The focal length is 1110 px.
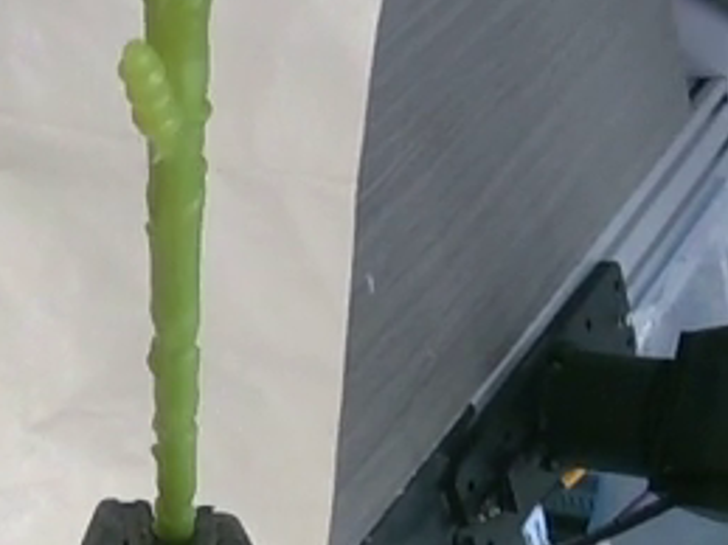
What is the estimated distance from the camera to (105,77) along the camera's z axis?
359 mm

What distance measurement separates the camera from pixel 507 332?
1.914ft

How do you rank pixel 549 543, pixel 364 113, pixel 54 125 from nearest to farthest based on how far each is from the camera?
pixel 54 125
pixel 364 113
pixel 549 543

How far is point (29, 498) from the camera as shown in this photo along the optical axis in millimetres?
335

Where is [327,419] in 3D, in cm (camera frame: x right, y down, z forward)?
(-1.5, 6.1, 45.4)

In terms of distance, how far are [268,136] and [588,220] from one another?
0.283 m

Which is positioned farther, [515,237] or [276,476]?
[515,237]

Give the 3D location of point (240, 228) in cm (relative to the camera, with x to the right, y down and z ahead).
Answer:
(-4.6, -1.6, 41.2)

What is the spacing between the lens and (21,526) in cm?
33.2

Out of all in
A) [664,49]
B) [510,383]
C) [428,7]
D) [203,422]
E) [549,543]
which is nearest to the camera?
[203,422]

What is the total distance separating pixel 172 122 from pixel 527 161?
514 mm

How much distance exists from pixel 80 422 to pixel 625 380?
31.4cm

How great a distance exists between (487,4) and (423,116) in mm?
78

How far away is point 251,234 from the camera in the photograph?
0.416 meters

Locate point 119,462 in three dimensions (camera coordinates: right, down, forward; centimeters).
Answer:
(-8.3, 6.4, 36.6)

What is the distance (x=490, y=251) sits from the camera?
56.7cm

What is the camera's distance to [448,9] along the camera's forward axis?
0.527 m

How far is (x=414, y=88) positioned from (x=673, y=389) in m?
0.191

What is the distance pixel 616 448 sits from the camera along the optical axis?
1.870 feet

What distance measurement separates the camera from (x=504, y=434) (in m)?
0.567

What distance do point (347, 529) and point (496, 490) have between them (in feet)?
0.365

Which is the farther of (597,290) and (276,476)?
(597,290)

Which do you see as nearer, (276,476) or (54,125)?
(54,125)
